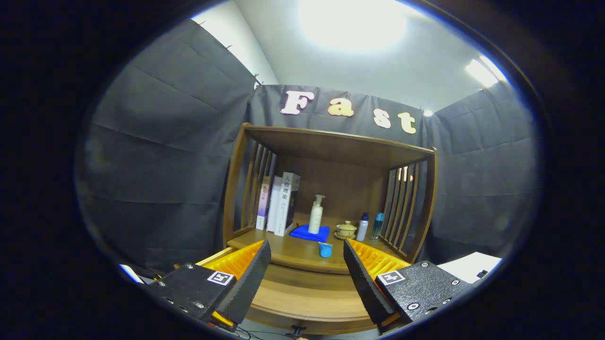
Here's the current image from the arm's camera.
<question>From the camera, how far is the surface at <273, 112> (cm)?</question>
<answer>126.9cm</answer>
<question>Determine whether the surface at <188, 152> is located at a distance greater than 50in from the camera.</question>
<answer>no</answer>
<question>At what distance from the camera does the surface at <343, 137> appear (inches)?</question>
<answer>14.1in</answer>
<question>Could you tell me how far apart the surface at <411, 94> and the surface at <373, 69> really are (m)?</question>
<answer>0.831m</answer>
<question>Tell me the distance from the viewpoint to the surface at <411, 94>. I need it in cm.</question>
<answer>180.2cm</answer>
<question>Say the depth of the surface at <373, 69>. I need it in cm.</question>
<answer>166.5cm</answer>
